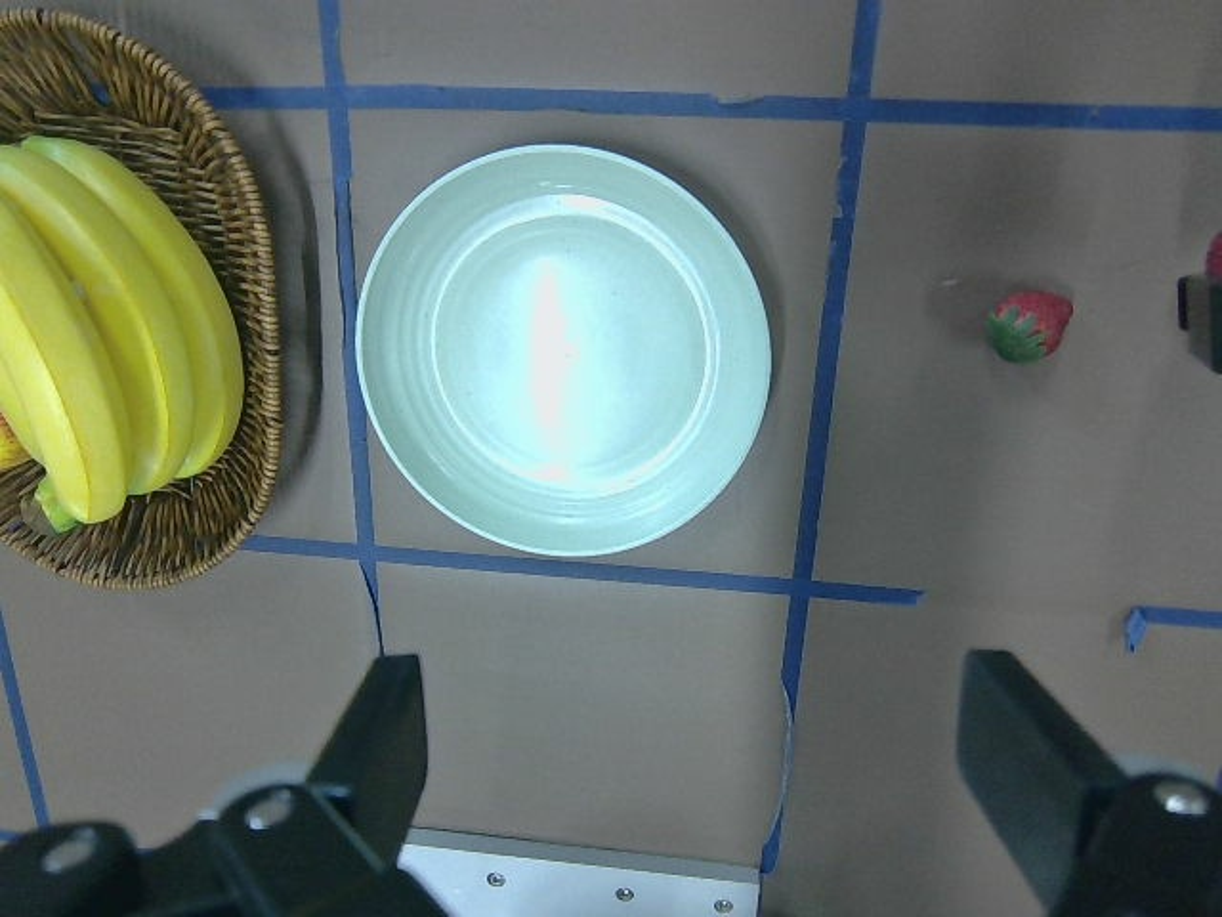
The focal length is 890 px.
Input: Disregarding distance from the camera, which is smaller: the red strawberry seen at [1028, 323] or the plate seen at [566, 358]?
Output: the red strawberry
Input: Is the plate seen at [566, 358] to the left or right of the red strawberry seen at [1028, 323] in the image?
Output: left
